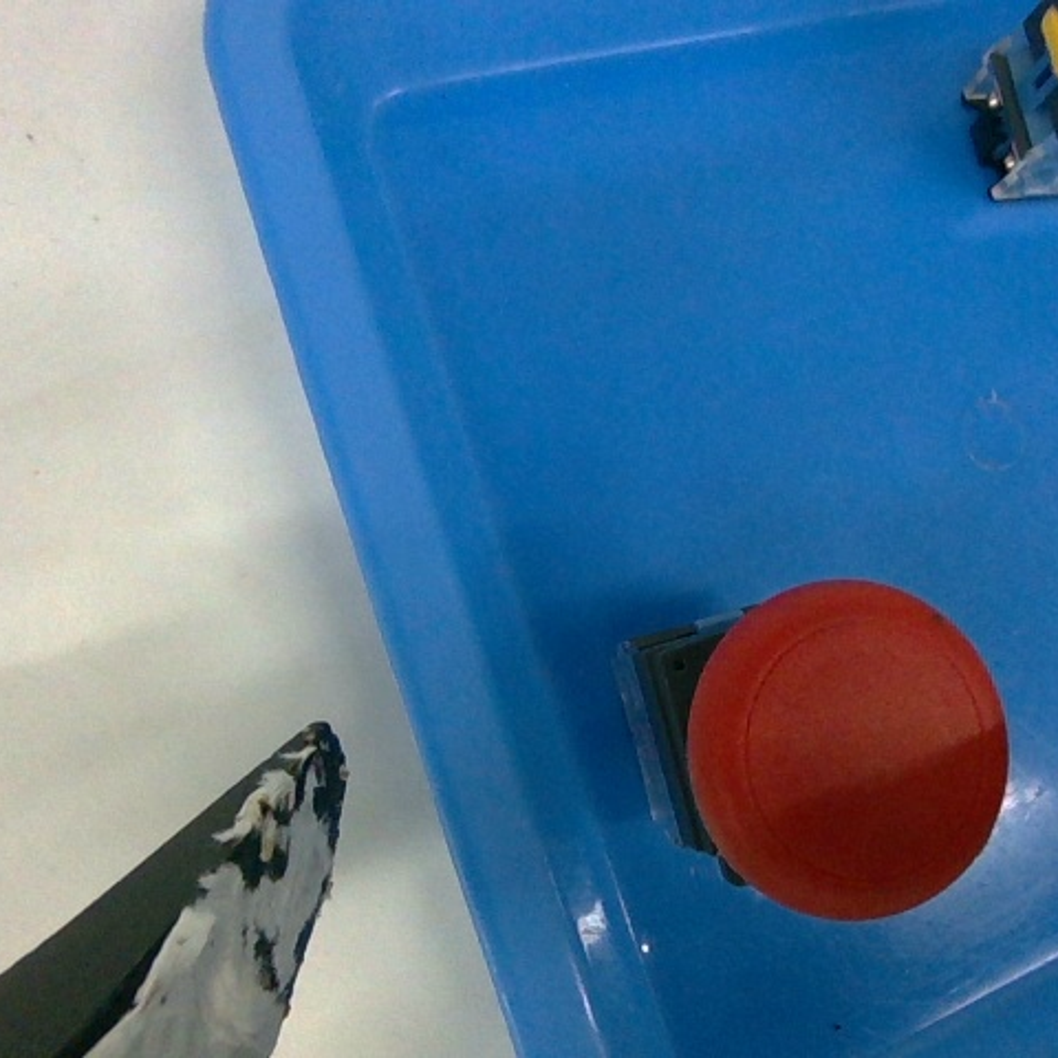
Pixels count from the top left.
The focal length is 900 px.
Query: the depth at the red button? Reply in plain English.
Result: It's roughly 9.9 centimetres from the lens.
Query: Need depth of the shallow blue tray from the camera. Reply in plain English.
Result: The shallow blue tray sits about 14.1 centimetres away.
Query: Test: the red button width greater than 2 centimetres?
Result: yes
